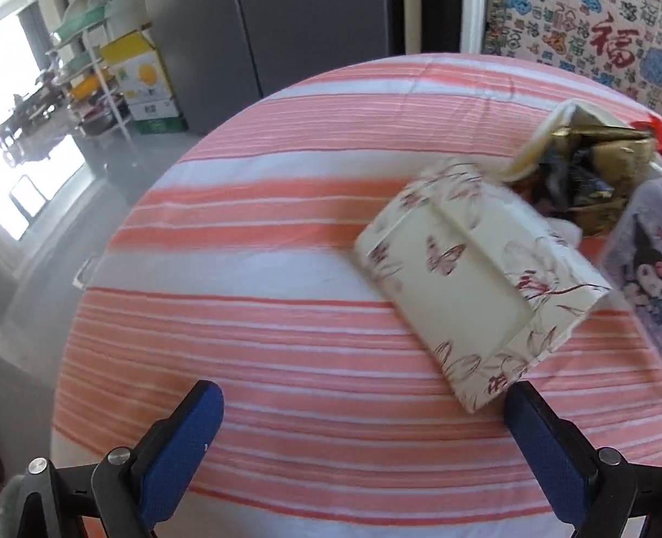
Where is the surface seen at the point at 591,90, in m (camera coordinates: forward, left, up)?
(0.285, -0.311, 0.230)

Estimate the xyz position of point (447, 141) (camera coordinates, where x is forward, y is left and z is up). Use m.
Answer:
(0.217, -0.078, 0.090)

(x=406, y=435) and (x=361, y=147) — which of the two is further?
(x=361, y=147)

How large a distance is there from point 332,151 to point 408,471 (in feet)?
0.63

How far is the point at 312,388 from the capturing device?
0.13 m

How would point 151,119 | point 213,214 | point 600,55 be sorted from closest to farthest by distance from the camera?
point 213,214, point 600,55, point 151,119

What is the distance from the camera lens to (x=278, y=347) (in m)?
0.14

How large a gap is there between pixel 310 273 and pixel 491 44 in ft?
2.76

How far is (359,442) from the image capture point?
4.42 inches

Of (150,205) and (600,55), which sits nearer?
(150,205)

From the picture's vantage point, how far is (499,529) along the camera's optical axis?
8.3 centimetres

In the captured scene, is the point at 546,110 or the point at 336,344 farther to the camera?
the point at 546,110

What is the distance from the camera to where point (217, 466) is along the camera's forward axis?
111 mm

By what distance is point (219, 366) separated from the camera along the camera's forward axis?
0.14 metres

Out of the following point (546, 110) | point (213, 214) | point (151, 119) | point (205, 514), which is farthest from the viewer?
point (151, 119)

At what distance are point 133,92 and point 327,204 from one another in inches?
72.55

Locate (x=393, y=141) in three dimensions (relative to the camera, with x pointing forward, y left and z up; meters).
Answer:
(0.221, -0.041, 0.088)

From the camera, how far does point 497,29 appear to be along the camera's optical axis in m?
0.60

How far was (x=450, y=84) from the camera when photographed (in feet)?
0.91

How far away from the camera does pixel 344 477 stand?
10.5cm

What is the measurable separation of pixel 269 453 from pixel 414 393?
5.9cm

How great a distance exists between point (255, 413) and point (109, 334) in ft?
0.32

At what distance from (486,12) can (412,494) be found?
91.0 cm
